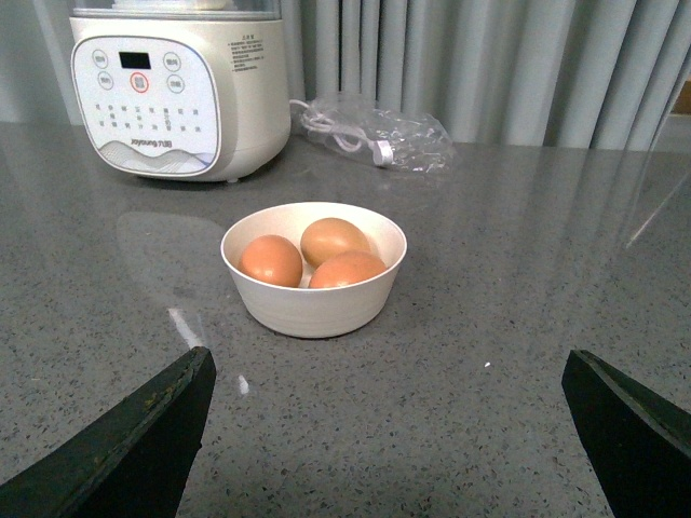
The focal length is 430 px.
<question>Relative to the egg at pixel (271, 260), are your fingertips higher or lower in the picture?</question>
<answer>lower</answer>
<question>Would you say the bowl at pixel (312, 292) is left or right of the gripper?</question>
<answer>left</answer>
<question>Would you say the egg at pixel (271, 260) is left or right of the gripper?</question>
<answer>left</answer>
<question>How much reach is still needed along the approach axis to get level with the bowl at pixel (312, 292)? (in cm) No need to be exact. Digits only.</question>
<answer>12</answer>
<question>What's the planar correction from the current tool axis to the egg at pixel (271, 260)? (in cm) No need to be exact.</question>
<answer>left by 6; down by 7</answer>
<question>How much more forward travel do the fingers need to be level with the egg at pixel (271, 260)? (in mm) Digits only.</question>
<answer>163</answer>
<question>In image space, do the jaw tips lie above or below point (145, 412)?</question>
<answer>above</answer>
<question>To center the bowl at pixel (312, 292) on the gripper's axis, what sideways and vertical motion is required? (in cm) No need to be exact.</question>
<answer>left by 3; down by 6</answer>
